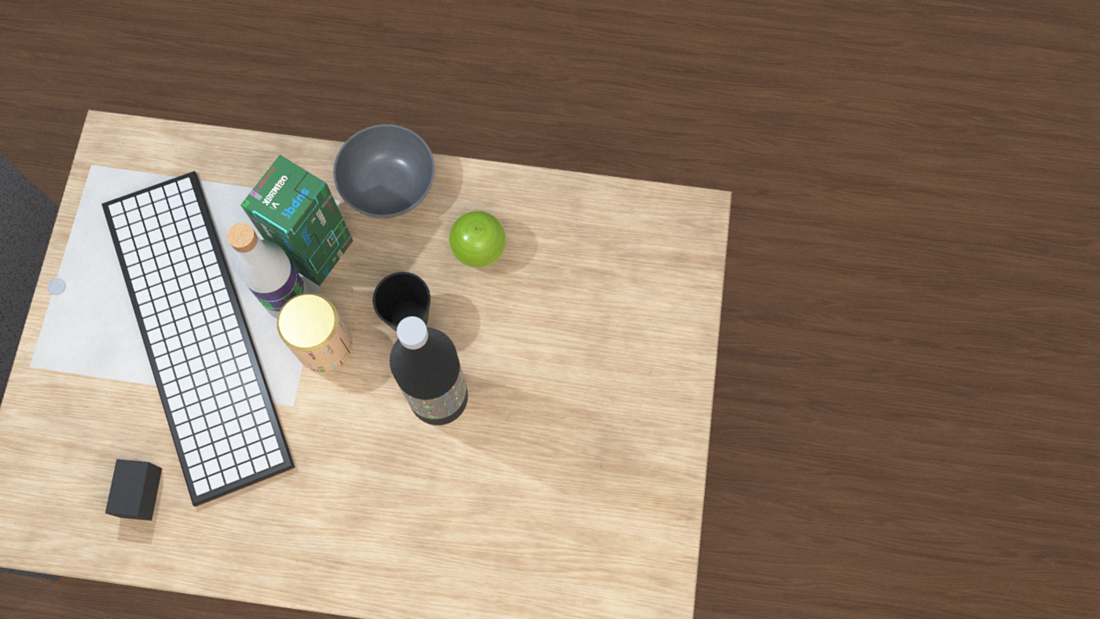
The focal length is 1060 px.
What's the camera's distance to the cup @ (x=401, y=298)?
Looks like 139cm.

Find the depth of the spot at (x=755, y=193).
About 238cm from the camera.

i need the depth for the bottle @ (x=265, y=269)
Close to 124cm.

How far does the keyboard @ (x=196, y=339) lie from the point of view of this shot?
I'd say 137cm.

Depth order question: does the box @ (x=133, y=489) come after the spot at (x=1063, y=89) going away from the camera? Reply YES or NO.
NO.

How much distance separates the camera from the spot at (x=341, y=423)?
I'd estimate 135cm.

